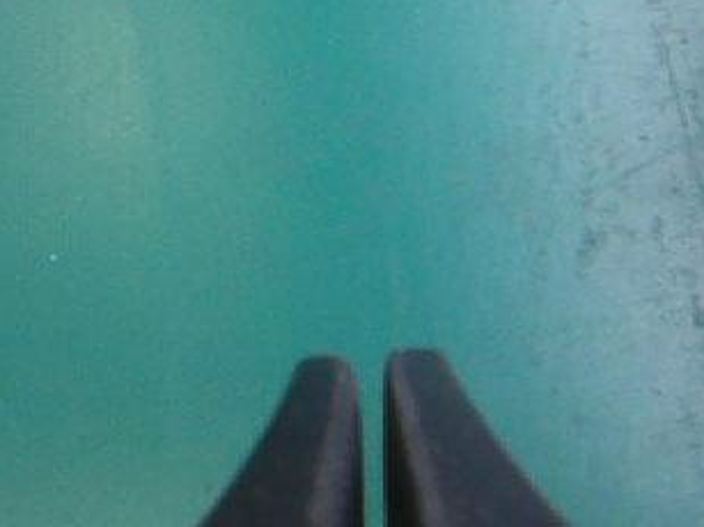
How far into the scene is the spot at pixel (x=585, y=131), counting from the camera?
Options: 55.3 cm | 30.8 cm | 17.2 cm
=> 30.8 cm
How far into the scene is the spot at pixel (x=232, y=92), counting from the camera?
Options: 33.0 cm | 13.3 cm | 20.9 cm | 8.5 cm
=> 33.0 cm
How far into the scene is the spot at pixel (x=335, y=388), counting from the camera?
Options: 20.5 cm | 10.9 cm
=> 10.9 cm
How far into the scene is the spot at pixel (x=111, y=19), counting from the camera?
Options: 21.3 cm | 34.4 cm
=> 34.4 cm
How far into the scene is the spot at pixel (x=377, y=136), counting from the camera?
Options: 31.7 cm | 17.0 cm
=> 31.7 cm
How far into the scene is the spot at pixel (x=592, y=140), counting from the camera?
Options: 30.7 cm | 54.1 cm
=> 30.7 cm
